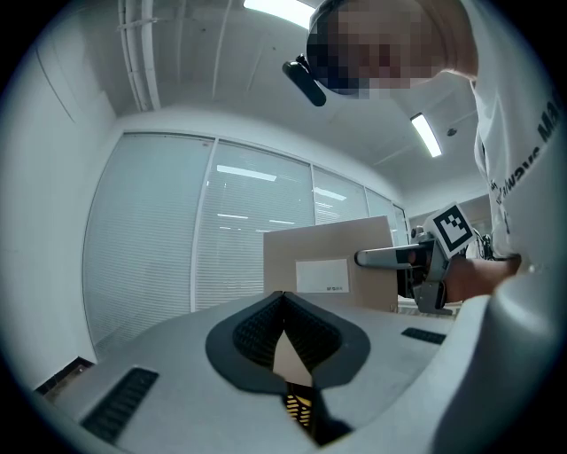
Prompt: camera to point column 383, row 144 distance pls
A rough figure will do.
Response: 239 cm

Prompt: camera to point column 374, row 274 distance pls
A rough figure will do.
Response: 17 cm

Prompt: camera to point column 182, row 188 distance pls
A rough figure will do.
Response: 94 cm

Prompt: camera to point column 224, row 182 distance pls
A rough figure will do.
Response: 110 cm

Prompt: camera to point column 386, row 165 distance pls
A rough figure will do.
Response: 291 cm

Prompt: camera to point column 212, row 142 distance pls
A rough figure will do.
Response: 111 cm

